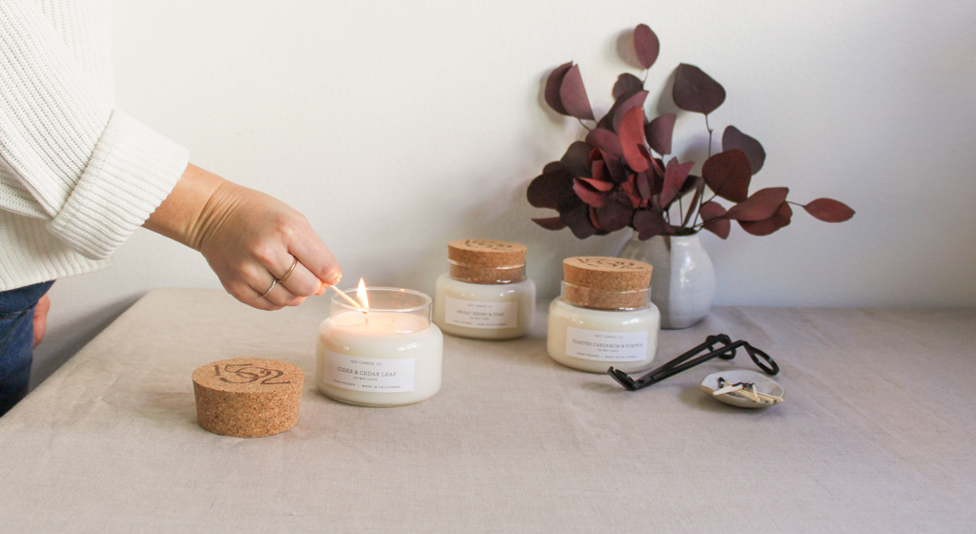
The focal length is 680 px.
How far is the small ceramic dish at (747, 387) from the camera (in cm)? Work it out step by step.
Endpoints: (700, 385), (784, 391)
Real size ≈ 10.4 cm
Size in pixels = √((784 − 700)² + (391 − 385)²) = 84 px
Distance = focal length × real size / size in pixels = 680 × 10.4 / 84 = 84.2 cm
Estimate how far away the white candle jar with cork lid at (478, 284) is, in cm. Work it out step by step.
Endpoints: (434, 291), (535, 291)
Real size ≈ 15.3 cm
Size in pixels = 535 − 434 = 101 px
Distance = focal length × real size / size in pixels = 680 × 15.3 / 101 = 103.0 cm
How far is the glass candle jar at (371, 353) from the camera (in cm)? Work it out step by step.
Endpoints: (316, 345), (443, 345)
Real size ≈ 14.1 cm
Size in pixels = 443 − 316 = 127 px
Distance = focal length × real size / size in pixels = 680 × 14.1 / 127 = 75.5 cm
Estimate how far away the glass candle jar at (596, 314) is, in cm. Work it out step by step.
Endpoints: (603, 257), (603, 372)
Real size ≈ 15.3 cm
Size in pixels = 372 − 257 = 115 px
Distance = focal length × real size / size in pixels = 680 × 15.3 / 115 = 90.5 cm
